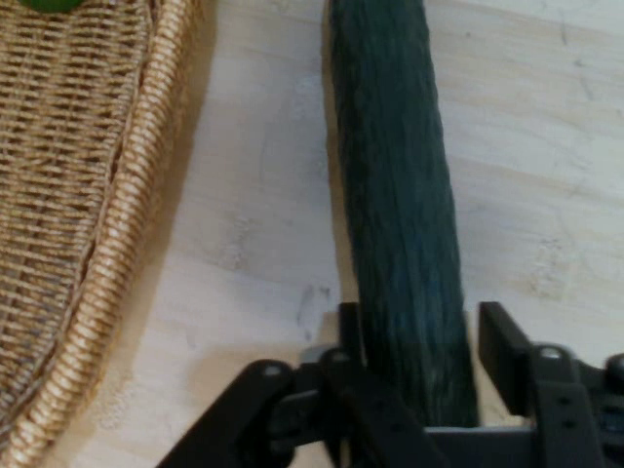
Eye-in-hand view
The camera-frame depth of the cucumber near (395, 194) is 0.171 m.
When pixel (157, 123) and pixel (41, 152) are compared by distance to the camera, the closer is pixel (157, 123).
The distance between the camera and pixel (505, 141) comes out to 0.243 m.
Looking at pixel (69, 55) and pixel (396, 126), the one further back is pixel (69, 55).
